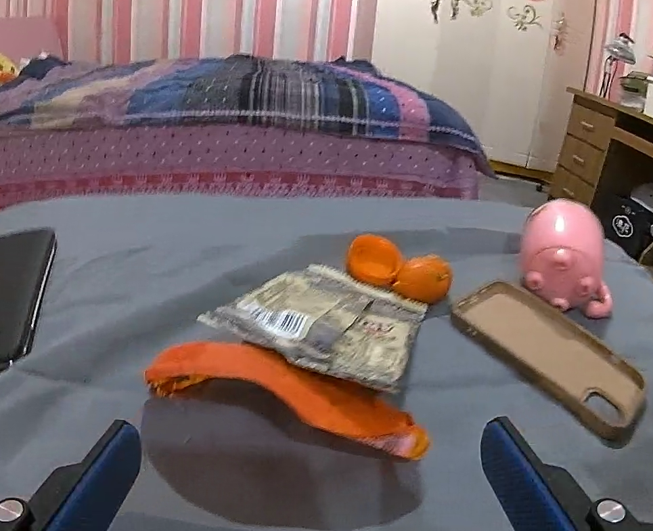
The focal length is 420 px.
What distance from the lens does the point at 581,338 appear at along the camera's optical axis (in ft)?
0.869

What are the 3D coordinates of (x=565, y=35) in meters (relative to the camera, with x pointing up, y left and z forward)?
(1.619, -1.640, 2.214)

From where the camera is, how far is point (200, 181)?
111.5cm

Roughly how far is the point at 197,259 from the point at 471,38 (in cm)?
261.8

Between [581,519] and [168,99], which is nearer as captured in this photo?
[581,519]

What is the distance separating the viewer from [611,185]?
179.1 cm

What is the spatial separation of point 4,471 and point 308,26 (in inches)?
122.78

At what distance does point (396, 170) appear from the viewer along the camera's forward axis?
3.808ft

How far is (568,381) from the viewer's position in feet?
0.750

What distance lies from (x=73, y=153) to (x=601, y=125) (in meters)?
2.290

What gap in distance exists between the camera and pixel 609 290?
13.45 inches

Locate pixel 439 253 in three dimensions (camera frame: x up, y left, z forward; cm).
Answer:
(1.1, -9.2, 33.4)

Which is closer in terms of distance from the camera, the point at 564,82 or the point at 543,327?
the point at 543,327

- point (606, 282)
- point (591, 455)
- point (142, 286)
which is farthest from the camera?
point (606, 282)

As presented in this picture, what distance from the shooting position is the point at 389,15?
7.004ft

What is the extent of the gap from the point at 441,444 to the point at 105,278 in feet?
0.776

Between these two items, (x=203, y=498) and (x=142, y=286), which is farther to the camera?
(x=142, y=286)

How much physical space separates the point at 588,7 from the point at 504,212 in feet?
9.736

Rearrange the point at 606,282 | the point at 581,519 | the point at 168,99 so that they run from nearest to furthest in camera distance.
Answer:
1. the point at 581,519
2. the point at 606,282
3. the point at 168,99

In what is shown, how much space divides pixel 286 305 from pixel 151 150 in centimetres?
101.1

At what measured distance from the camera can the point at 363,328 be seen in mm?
226

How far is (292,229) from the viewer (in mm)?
328

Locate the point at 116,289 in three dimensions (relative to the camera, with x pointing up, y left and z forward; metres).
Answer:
(-0.014, 0.138, 0.252)
